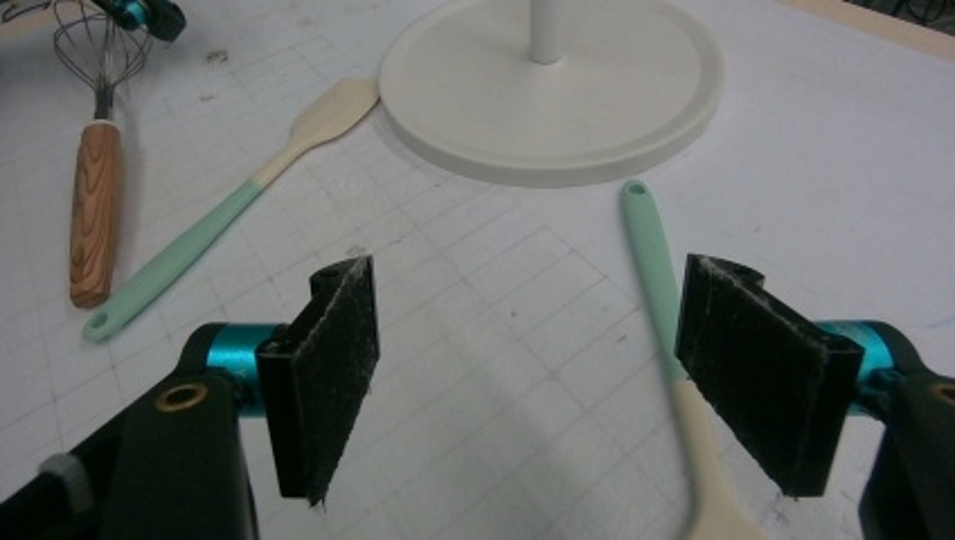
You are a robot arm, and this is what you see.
Comparing the wood-handled whisk and the whisk handle located at (97, 183), the more distant object is the wood-handled whisk.
The camera depth at the mint-handled spatula located at (345, 102) is 30.5 cm.
The estimated width of the whisk handle located at (97, 183) is 2.2 cm.
